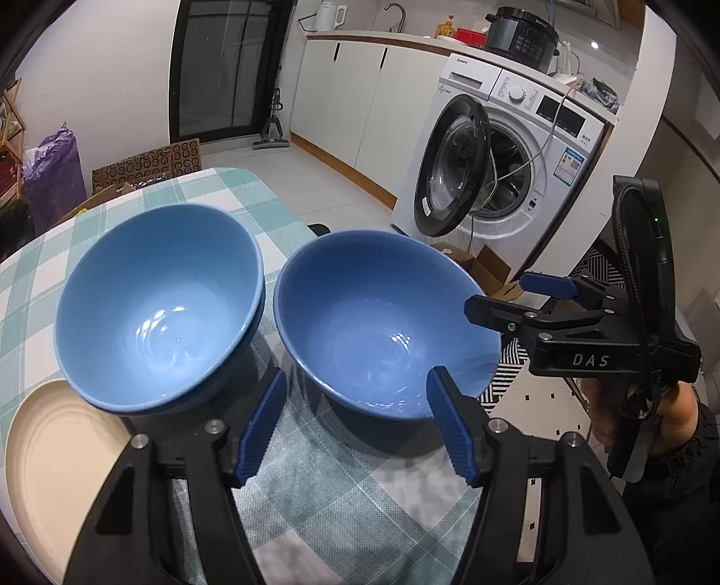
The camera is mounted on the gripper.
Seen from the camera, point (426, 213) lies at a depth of 34.1 inches.
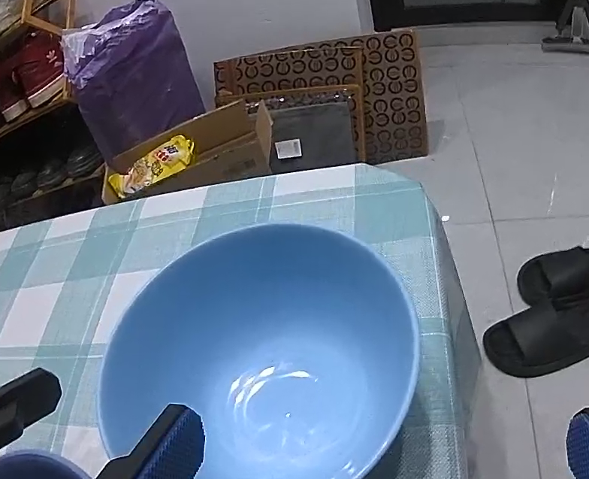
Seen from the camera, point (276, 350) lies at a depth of 11.6 inches.
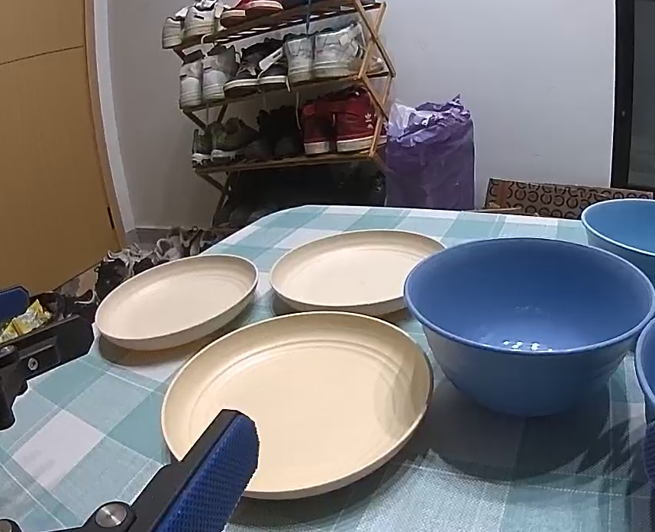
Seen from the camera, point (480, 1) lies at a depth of 44.4 inches.
